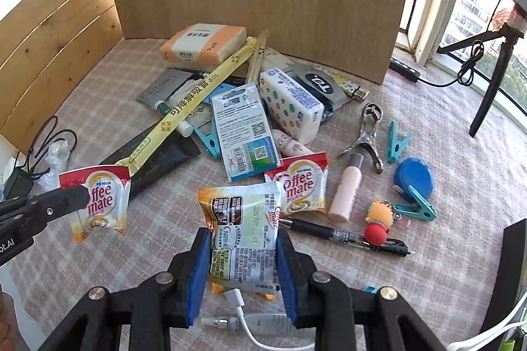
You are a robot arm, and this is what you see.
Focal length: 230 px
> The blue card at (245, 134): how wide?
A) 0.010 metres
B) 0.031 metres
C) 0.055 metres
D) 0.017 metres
C)
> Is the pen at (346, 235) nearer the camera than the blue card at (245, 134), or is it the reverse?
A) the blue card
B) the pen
B)
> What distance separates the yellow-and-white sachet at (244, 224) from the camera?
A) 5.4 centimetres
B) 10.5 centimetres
B)
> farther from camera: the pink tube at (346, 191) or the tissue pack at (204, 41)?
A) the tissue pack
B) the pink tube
A)
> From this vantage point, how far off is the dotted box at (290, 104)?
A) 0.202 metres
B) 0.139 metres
A)
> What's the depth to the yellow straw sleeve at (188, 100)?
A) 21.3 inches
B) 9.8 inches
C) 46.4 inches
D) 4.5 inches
B)
